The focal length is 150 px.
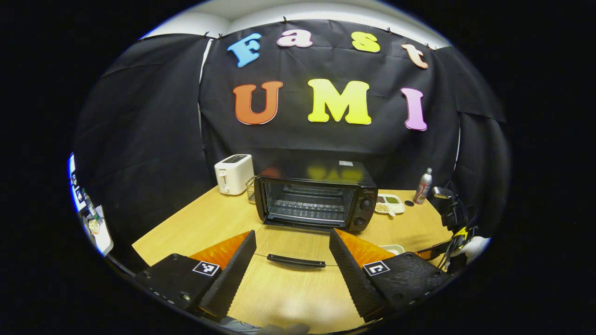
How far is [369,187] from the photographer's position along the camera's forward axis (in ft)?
1.05

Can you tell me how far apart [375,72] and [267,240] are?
1.02m

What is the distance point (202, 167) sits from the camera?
833 mm

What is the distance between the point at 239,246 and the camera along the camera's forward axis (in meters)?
0.10

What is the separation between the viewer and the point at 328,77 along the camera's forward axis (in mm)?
628

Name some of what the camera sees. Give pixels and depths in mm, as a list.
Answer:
- white toaster (234, 173): 569 mm
- handle (295, 261): 278 mm
- black electric oven (316, 202): 492 mm

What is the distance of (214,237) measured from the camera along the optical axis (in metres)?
0.35

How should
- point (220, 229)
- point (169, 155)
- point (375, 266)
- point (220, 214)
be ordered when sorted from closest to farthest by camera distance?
1. point (375, 266)
2. point (220, 229)
3. point (220, 214)
4. point (169, 155)

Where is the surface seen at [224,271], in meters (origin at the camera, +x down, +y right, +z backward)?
(0.072, -0.046, -0.064)

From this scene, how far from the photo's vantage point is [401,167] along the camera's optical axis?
2.291 feet

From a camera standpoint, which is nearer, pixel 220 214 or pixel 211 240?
pixel 211 240

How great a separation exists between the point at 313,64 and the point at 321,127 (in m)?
0.42

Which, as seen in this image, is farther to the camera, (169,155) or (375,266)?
(169,155)

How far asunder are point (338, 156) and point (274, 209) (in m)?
0.48

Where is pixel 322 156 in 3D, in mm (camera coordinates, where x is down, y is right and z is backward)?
(-92, 135, -768)

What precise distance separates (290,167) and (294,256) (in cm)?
29.3

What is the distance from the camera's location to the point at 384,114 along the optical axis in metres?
0.64

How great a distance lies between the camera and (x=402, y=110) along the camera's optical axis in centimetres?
60.0
